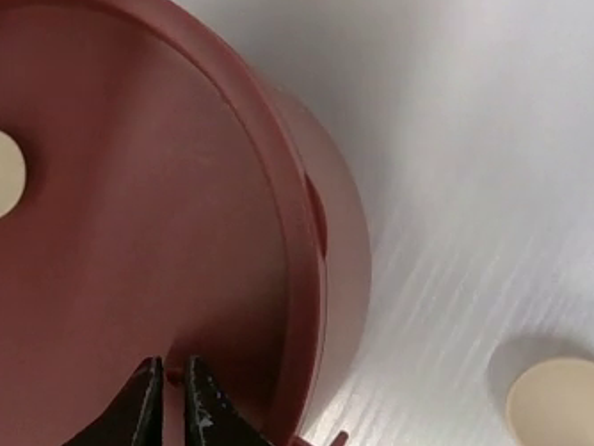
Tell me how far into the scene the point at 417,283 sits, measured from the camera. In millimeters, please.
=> 226
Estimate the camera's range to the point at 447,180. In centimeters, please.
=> 22.4
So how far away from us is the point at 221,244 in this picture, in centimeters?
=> 14.5
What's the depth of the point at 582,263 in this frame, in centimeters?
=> 21.5
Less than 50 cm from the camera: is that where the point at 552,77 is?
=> Yep
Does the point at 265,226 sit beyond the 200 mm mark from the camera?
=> Nope
